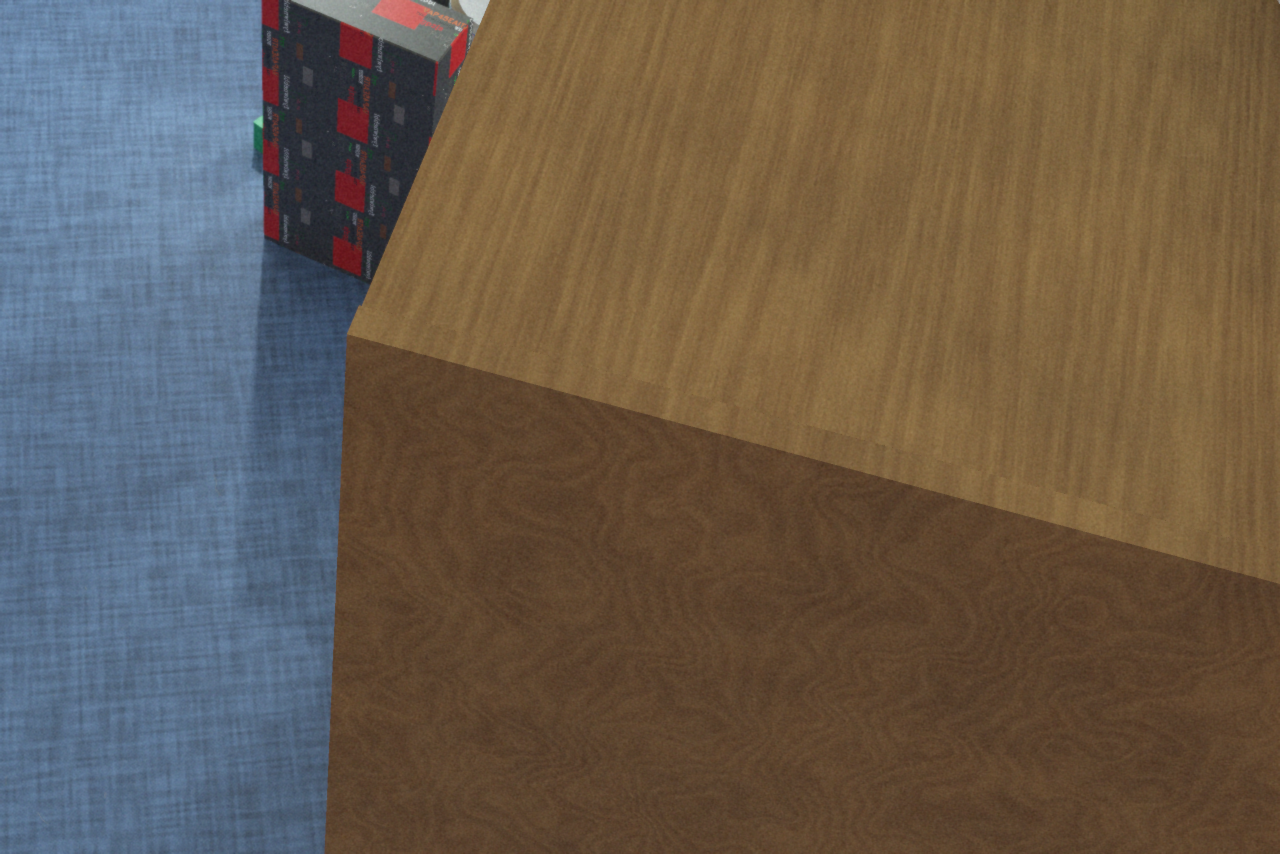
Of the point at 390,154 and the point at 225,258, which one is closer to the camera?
the point at 390,154

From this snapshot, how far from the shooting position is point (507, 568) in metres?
0.468

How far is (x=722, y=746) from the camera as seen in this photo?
512 mm

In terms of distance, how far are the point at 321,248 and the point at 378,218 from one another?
0.055m

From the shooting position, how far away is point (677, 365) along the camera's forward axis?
420 mm

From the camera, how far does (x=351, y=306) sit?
3.478 ft

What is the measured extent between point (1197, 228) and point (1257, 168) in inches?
1.25

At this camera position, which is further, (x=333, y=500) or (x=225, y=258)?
(x=225, y=258)

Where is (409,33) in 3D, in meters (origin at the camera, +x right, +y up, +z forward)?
(-0.113, 0.194, 0.932)

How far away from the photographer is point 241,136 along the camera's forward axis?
1.125 meters

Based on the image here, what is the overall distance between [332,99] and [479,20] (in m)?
0.122

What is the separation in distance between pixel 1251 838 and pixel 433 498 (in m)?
0.229

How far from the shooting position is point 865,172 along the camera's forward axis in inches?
18.33

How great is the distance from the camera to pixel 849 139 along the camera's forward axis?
18.58 inches

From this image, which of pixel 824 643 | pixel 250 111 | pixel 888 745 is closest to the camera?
pixel 824 643

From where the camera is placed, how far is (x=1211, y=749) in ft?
1.518

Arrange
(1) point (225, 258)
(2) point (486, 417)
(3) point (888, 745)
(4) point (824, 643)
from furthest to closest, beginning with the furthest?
(1) point (225, 258) → (3) point (888, 745) → (4) point (824, 643) → (2) point (486, 417)

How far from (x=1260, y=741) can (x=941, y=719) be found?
77 millimetres

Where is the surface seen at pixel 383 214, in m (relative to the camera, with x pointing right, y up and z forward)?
(-0.138, 0.115, 1.022)

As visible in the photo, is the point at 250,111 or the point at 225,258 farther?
the point at 250,111

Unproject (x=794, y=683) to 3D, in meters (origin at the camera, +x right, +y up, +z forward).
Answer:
(0.039, -0.065, 0.480)

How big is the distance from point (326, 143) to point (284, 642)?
0.265m

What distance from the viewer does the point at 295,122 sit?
3.270 ft
